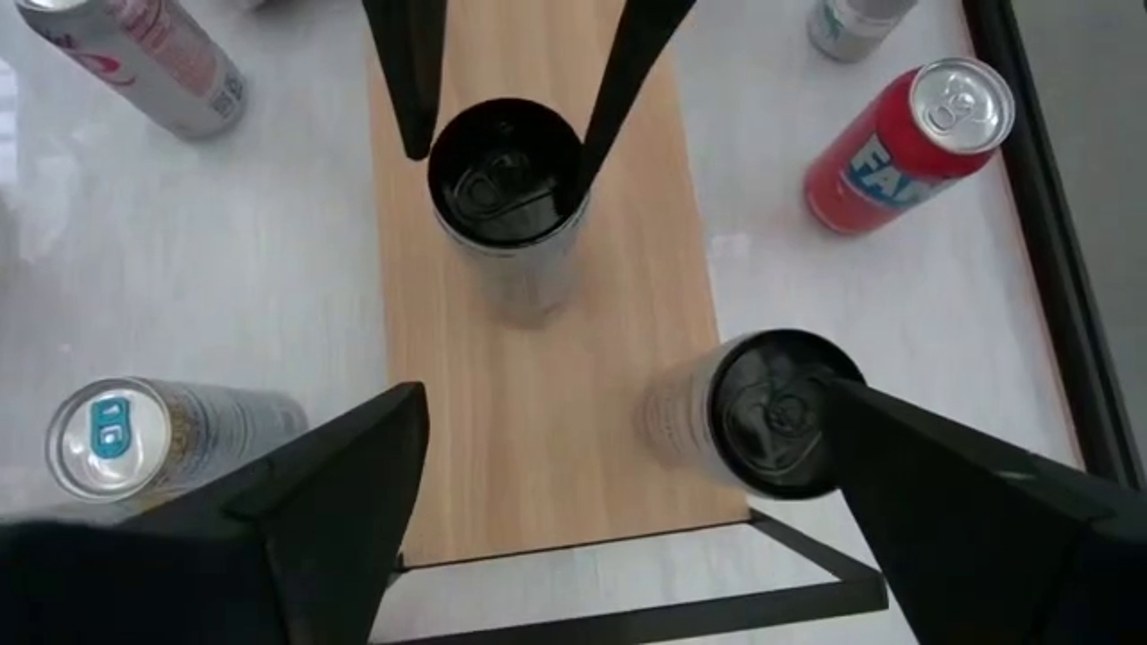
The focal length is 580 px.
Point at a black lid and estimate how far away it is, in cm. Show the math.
Pixel: (775, 377)
Endpoints: (760, 489), (800, 333)
Size in pixels = sqrt((800 - 760)^2 + (489 - 333)^2) = 161 px
Physical size ≈ 5.2 cm
Distance = focal length * physical size / size in pixels = 580 * 5.2 / 161 = 18.7 cm
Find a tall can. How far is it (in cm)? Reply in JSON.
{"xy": [149, 436], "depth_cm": 24.3}
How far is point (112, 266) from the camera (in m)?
0.388
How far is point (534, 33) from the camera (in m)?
0.378
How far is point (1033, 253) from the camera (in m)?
0.413
